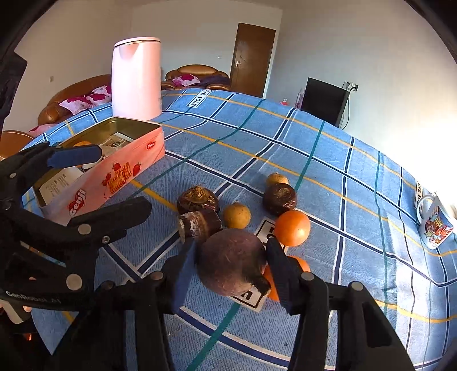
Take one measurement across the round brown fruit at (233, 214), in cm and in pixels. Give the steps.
Actual size ≈ 2.6 cm
Edges: (223, 214), (251, 216)
Size in pixels = √((251 − 223)² + (216 − 214)²) = 28 px
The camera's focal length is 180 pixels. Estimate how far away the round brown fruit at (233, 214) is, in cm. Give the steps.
Distance from the camera = focal length × actual size ÷ size in pixels = 180 × 2.6 ÷ 28 = 16.7 cm
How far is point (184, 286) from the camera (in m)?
0.08
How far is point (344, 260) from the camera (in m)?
0.15
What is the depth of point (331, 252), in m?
0.16
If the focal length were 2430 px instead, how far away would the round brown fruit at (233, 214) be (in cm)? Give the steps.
Distance from the camera = focal length × actual size ÷ size in pixels = 2430 × 2.6 ÷ 28 = 225.6 cm
